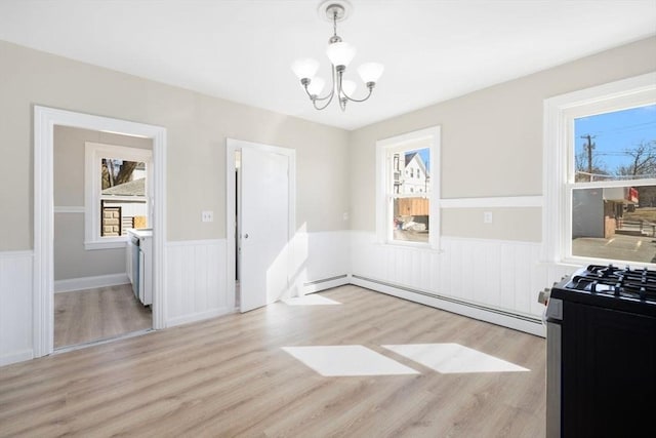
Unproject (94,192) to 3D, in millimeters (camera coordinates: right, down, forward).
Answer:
(-3676, -420, 4754)

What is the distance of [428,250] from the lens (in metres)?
3.85

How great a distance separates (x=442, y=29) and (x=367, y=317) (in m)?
2.84

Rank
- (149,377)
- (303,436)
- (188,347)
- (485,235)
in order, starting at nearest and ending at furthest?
(303,436)
(149,377)
(188,347)
(485,235)

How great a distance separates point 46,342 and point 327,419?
98.8 inches

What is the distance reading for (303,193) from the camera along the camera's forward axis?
4.39m

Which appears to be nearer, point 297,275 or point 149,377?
point 149,377

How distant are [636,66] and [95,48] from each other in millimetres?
4383

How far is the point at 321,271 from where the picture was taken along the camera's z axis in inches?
182

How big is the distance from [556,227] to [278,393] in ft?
9.23

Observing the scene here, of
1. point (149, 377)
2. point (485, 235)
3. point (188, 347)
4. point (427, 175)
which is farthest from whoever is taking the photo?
point (427, 175)

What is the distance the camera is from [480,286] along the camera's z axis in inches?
132

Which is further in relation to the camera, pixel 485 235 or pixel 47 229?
pixel 485 235

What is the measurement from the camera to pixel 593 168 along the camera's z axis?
2.71 meters

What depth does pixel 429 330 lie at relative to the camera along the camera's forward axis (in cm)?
307

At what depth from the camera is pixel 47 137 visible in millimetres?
2545

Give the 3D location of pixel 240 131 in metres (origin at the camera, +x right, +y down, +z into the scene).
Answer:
(-1.08, -1.07, 3.71)

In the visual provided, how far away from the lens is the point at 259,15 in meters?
2.08

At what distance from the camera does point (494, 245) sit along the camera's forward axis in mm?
3250

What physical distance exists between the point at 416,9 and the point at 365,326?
2801 mm

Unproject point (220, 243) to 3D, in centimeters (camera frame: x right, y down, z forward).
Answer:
(-126, 29, 355)

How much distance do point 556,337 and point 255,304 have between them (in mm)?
3242

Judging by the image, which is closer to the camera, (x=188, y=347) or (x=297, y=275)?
(x=188, y=347)
